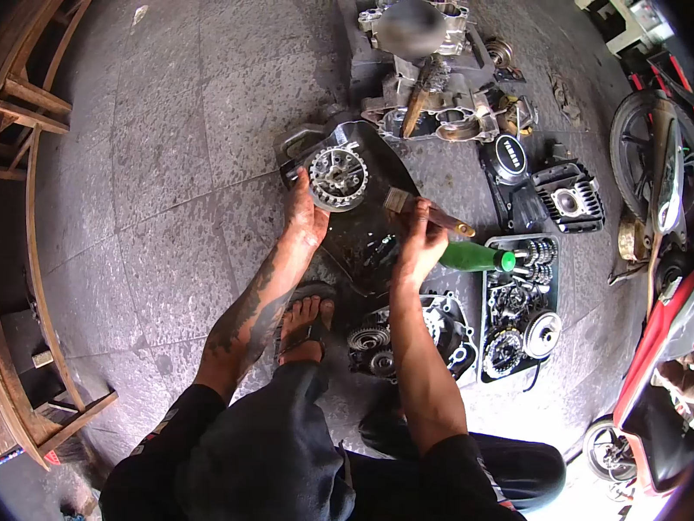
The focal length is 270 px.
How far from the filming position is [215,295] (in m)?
0.510

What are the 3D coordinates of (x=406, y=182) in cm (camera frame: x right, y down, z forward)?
(10.2, -13.2, 43.3)

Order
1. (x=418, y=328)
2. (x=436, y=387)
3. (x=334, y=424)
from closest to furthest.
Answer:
(x=436, y=387) < (x=418, y=328) < (x=334, y=424)

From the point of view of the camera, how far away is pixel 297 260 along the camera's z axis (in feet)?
1.175

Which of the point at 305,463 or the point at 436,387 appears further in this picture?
the point at 436,387

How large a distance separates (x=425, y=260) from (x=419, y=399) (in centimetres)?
18.7

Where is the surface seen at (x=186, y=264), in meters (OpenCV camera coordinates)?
(-0.341, 0.010, 0.496)

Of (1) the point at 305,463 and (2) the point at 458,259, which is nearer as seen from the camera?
(1) the point at 305,463

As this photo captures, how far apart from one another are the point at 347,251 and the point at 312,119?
28.9cm

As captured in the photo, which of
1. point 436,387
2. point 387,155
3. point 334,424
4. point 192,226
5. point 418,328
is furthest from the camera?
point 334,424

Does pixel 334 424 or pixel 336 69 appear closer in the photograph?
pixel 336 69

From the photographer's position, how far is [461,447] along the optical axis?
0.238m

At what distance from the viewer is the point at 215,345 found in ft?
1.007

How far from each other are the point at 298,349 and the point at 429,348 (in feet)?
0.826

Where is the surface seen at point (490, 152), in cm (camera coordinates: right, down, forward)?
(32.8, -24.4, 50.8)

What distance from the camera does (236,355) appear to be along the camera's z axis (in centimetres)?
32.0

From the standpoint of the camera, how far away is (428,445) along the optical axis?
28.1cm

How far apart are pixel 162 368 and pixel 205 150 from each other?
20.83 inches

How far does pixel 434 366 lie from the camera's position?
1.038 feet

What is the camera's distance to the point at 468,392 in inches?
22.84

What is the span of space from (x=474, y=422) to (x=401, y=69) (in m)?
0.869

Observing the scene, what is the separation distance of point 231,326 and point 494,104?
756mm

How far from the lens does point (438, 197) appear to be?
537 millimetres
